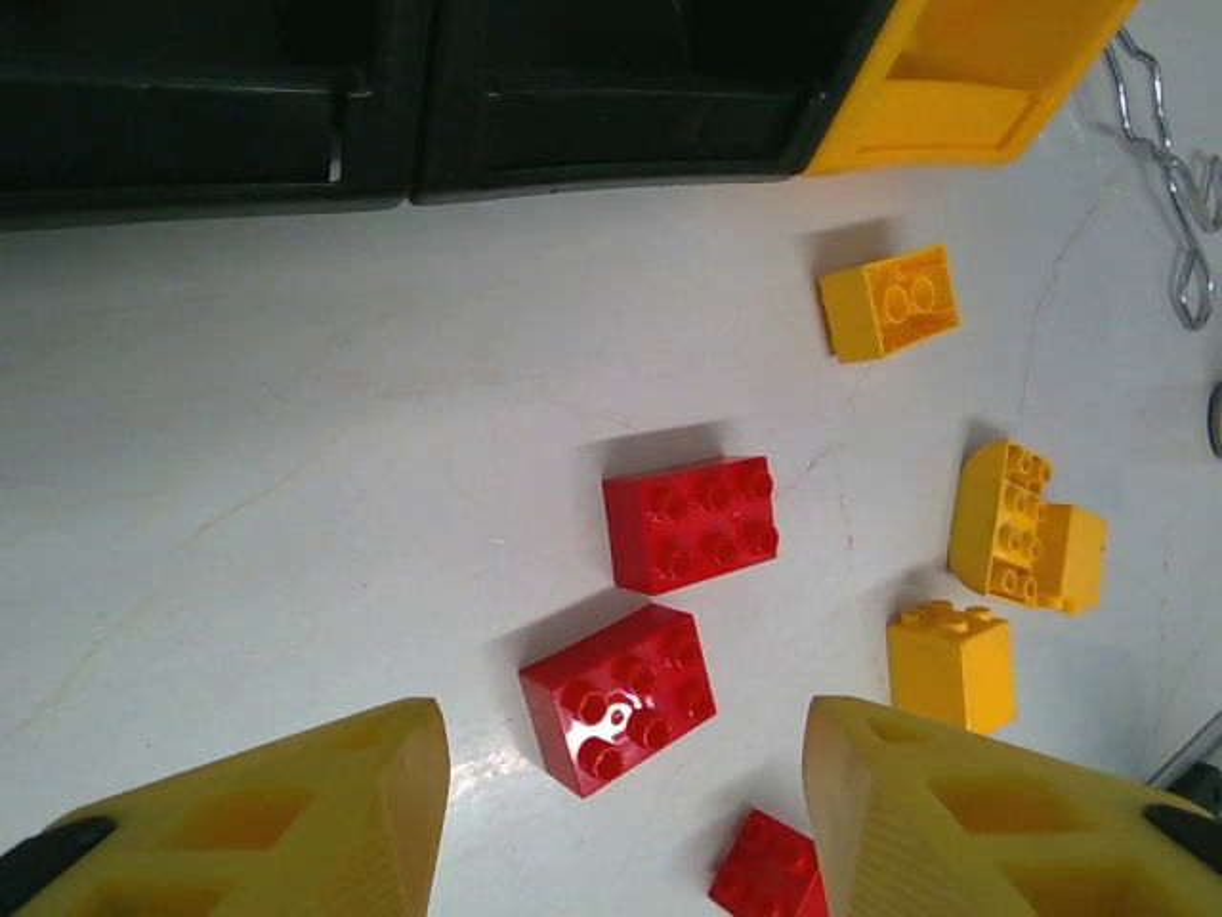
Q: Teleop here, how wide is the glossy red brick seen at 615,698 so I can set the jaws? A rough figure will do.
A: 4 cm.
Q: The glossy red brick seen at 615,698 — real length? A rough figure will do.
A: 5 cm.
